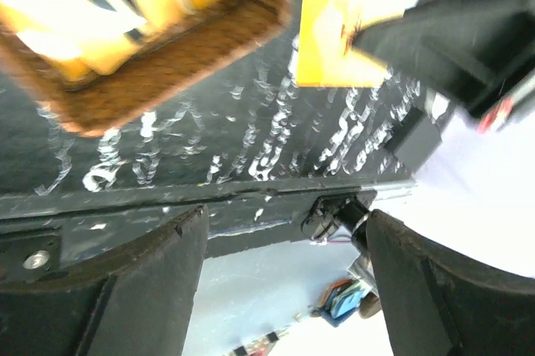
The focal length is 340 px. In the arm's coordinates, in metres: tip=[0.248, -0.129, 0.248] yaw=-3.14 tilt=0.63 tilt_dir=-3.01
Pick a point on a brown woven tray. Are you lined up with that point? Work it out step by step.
Brown woven tray: at (217, 36)
Where the gripper would land if it went straight down: (130, 36)
Gap right in the image ≈ 0.067 m
Gap up in the image ≈ -0.008 m
Image right, in the arm's axes = (cos(yaw), sin(yaw)) = (cos(-3.14), sin(-3.14)) = (-1.000, -0.002)
Image up, in the arm's axes = (-sin(yaw), cos(yaw)) = (0.002, -1.000)
Move = gap right × image right + gap up × image up = 0.067 × (-1.000, -0.002) + (-0.008) × (0.002, -1.000) = (-0.067, 0.008) m
Goal = tip + move = (0.248, -0.129) + (-0.067, 0.008) = (0.181, -0.121) m
Distance to move = √((-0.067)² + 0.008²) = 0.067 m
Lined up (within 0.02 m)? 0.067 ≥ 0.02, so no
